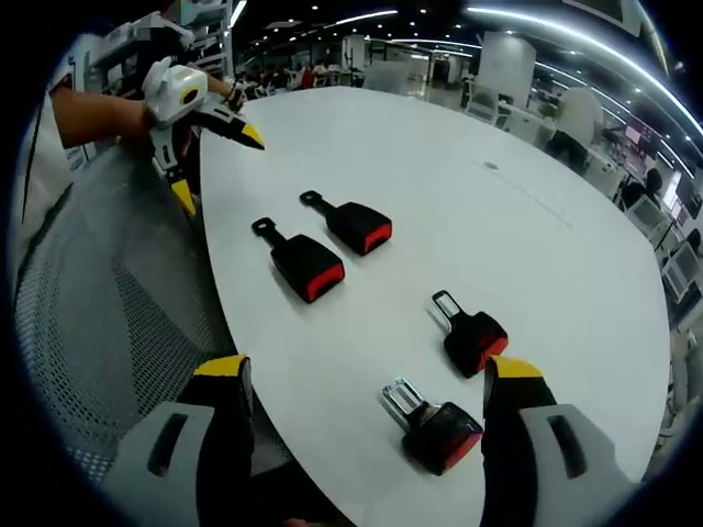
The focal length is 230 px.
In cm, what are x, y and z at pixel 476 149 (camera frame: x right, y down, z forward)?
(33.8, -32.8, 54.8)

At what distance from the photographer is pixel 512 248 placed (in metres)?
0.30

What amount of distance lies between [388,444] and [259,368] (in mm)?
129

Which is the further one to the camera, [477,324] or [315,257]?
[315,257]

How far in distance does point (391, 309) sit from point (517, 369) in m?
0.15

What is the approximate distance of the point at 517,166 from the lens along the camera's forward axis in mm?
521

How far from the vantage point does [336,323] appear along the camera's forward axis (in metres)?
0.22

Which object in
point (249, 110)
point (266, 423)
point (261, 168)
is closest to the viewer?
point (266, 423)

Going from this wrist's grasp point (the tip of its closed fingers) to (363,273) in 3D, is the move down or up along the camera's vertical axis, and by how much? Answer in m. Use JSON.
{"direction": "up", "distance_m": 0.051}

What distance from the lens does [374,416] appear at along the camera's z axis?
0.526 feet

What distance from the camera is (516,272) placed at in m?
0.27

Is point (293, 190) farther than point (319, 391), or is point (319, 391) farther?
point (293, 190)

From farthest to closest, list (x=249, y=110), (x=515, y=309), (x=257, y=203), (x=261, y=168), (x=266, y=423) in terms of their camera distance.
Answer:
(x=249, y=110) → (x=261, y=168) → (x=257, y=203) → (x=515, y=309) → (x=266, y=423)

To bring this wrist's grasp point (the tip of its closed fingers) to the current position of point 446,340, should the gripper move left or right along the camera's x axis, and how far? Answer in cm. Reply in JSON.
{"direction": "right", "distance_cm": 7.7}

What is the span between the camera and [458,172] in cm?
45.0

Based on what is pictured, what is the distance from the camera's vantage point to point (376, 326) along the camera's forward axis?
21.7 centimetres

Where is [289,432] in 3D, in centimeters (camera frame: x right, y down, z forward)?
(-5.5, 13.6, 14.7)

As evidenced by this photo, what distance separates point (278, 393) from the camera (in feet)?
0.55

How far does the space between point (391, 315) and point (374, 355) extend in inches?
1.79

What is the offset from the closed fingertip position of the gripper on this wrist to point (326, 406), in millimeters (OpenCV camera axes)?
(-30, 55, 39)

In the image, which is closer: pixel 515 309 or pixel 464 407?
pixel 464 407

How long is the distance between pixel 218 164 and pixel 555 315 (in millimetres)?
728

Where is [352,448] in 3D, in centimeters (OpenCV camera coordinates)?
(-0.5, 14.5, 14.1)

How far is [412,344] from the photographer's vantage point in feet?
0.67

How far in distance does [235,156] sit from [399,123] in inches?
19.21

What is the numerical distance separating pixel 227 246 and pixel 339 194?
7.46 inches

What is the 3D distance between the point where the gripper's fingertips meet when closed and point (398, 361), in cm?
7.9
